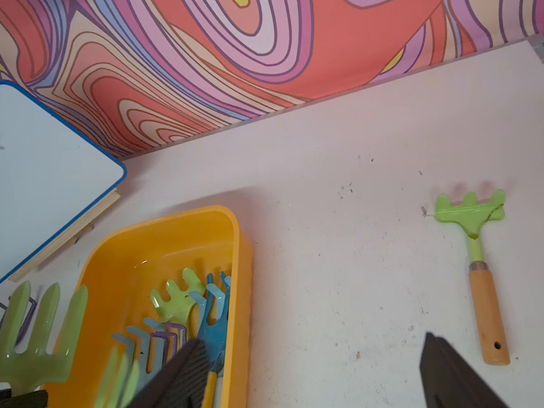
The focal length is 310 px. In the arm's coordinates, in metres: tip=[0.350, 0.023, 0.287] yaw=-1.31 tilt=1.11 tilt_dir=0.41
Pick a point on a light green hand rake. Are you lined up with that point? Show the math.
Light green hand rake: pixel (33, 368)
Where the gripper would land if lowered straight down: (401, 401)
Gap right in the picture ~ -0.363 m
Gap up in the picture ~ 0.024 m
Picture right, in the arm's axes = (cos(yaw), sin(yaw)) = (cos(-1.31), sin(-1.31)) = (0.258, -0.966)
Picture up, in the arm's axes = (-sin(yaw), cos(yaw)) = (0.966, 0.258)
Move = gap right * picture right + gap up * picture up = -0.363 * (0.258, -0.966) + 0.024 * (0.966, 0.258) = (-0.070, 0.357) m
Target = tip + move = (0.350, 0.023) + (-0.070, 0.357) = (0.280, 0.380) m
Length of the move = sqrt((-0.070)**2 + 0.357**2) = 0.364 m
Lined up (within 0.02 m)? 0.364 >= 0.02, so no
